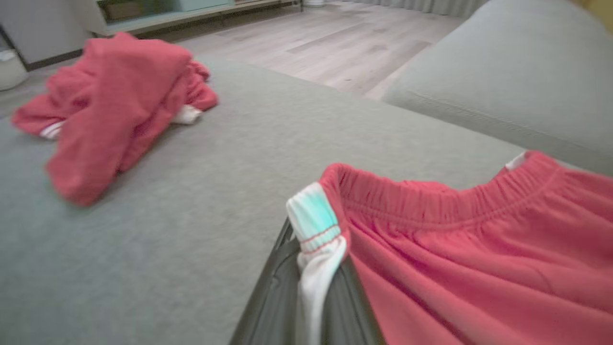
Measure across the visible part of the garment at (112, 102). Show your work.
Actual size ~ 13.1 cm
Endpoints: (57, 147), (182, 47)
Size in the image = sqrt((182 - 57)**2 + (147 - 47)**2) = 160 px
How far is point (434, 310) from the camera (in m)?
0.110
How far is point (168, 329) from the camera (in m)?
0.108
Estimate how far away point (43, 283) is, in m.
0.125
